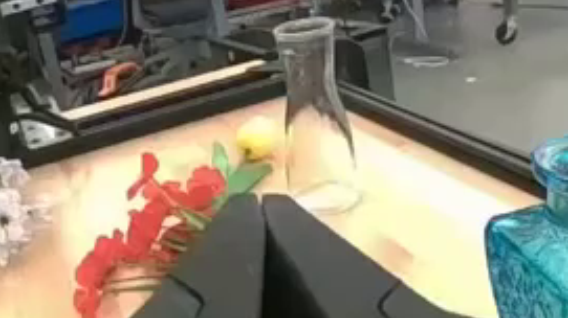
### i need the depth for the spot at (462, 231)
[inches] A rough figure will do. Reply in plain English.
Looking through the camera, the spot at (462, 231) is about 19 inches away.

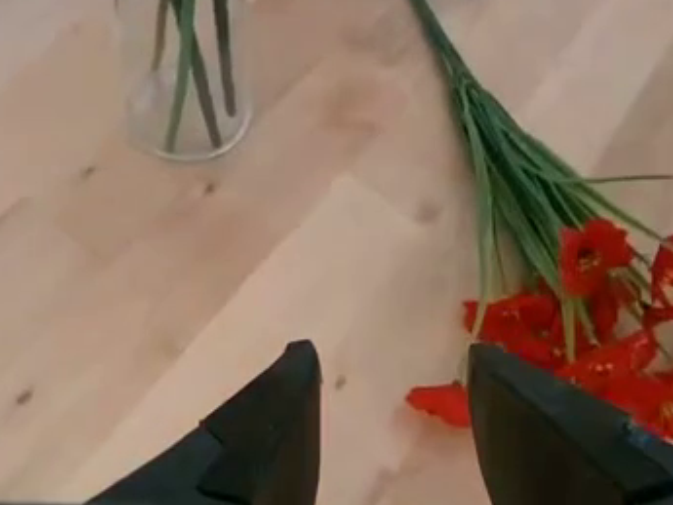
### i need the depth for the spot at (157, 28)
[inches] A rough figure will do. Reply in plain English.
Looking through the camera, the spot at (157, 28) is about 9 inches away.

